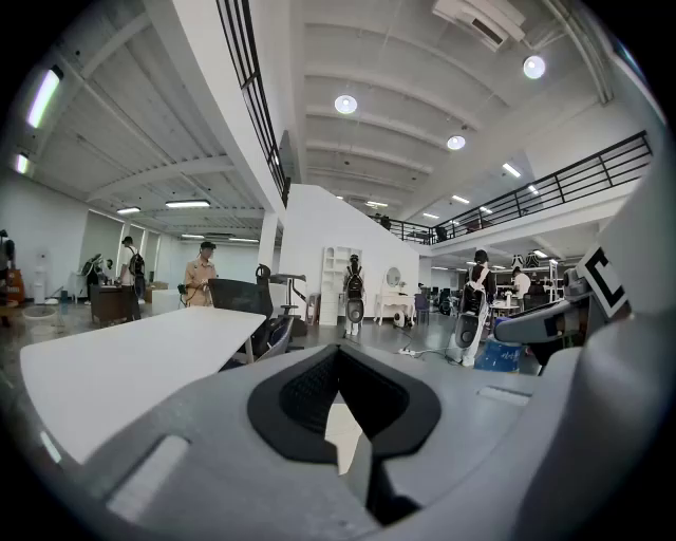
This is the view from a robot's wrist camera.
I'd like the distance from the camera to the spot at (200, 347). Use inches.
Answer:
19.6 in.
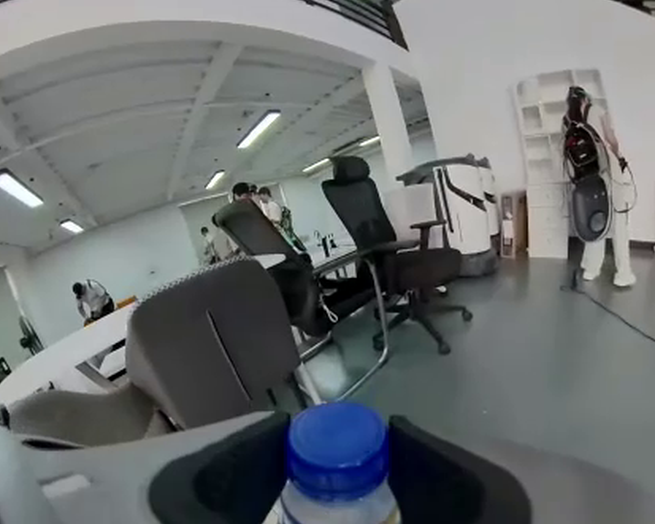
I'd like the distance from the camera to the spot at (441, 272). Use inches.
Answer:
43.8 in.
